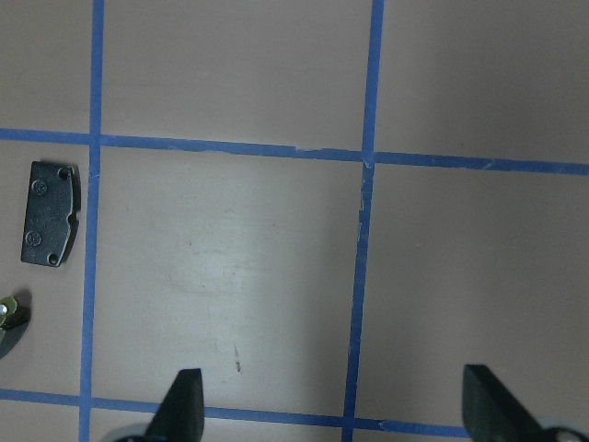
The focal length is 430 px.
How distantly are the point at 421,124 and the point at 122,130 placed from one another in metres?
0.258

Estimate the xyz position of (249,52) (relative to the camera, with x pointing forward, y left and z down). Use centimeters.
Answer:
(36.5, 4.0, -14.6)

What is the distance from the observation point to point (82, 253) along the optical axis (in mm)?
381

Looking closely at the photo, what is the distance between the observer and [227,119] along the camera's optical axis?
14.55 inches

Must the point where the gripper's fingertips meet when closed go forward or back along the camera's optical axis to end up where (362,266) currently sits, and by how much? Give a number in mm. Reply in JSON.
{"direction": "forward", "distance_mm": 215}

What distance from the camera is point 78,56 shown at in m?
0.369

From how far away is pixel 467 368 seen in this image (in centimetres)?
14.3

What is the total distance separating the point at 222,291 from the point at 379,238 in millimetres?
147

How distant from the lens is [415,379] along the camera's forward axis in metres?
0.381

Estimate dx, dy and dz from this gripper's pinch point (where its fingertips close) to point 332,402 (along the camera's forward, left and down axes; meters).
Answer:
(0.224, -0.020, 0.105)

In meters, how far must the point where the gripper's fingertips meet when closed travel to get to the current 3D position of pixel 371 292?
0.223

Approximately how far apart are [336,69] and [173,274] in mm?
229

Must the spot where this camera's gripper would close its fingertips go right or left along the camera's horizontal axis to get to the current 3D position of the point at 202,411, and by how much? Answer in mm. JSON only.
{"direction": "left", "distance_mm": 45}

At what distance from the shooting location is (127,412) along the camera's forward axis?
1.278ft

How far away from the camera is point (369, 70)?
364 mm

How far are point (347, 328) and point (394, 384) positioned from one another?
0.066 metres

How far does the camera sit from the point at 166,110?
0.370m

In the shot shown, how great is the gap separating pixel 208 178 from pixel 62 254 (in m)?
0.144

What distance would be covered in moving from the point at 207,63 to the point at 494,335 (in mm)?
345

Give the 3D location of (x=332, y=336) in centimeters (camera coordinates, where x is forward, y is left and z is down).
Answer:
(38.0, -3.2, 10.1)

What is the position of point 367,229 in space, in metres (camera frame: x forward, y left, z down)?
(0.373, -0.062, 0.006)

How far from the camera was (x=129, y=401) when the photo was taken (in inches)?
15.31
